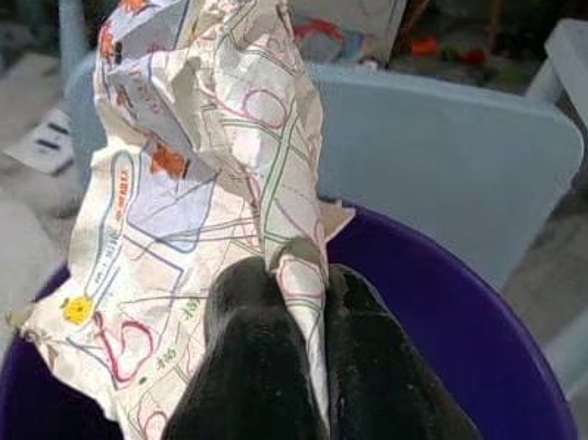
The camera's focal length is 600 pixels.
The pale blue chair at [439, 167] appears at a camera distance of 44.5 cm.
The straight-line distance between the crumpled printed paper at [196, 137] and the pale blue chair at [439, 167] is 33.4 cm.
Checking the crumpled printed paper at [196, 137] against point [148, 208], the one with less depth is the crumpled printed paper at [196, 137].
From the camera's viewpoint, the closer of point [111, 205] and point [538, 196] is point [111, 205].
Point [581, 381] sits 83.2 cm from the camera.
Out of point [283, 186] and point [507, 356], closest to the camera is point [283, 186].
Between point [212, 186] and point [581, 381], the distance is 82.6 cm.
